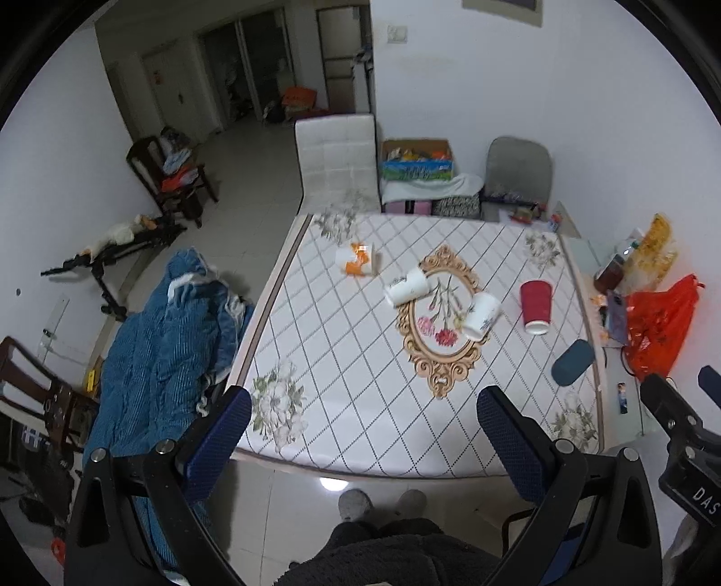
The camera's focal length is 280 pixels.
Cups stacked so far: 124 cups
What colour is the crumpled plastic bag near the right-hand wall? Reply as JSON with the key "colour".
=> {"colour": "red"}
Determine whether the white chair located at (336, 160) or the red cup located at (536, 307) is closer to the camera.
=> The red cup.
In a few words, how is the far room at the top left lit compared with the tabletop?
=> Dimmer than the tabletop
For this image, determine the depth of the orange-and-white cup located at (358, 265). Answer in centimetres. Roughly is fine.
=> 66cm.
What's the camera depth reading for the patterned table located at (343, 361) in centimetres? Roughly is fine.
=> 58cm.
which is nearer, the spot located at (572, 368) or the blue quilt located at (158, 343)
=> The spot located at (572, 368).
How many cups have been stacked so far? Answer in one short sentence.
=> So far, 124 cups have been stacked.
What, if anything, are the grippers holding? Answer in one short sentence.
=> The grippers are not holding anything.
